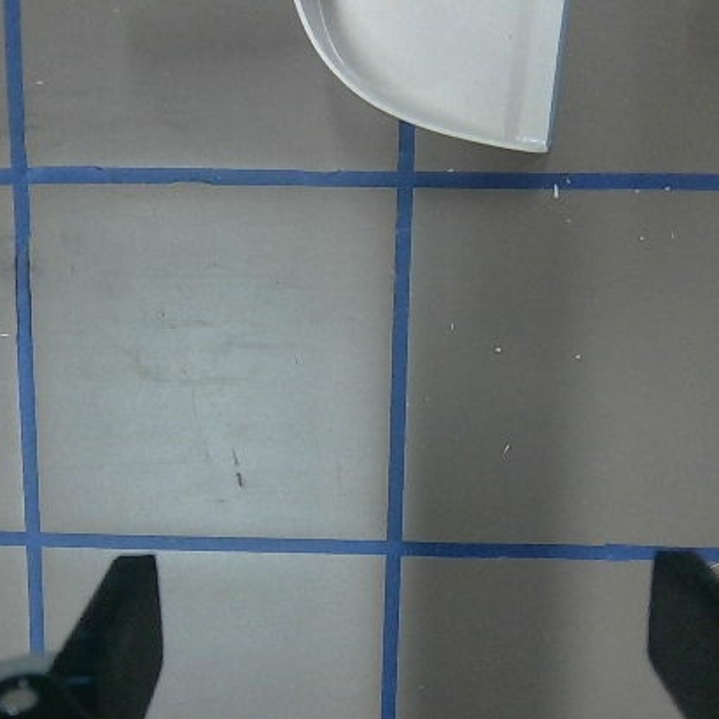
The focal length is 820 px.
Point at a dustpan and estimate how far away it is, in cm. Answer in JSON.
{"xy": [443, 35], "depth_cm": 48.5}
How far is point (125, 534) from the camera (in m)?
0.542
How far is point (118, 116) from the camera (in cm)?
50.0
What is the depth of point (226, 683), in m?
0.557
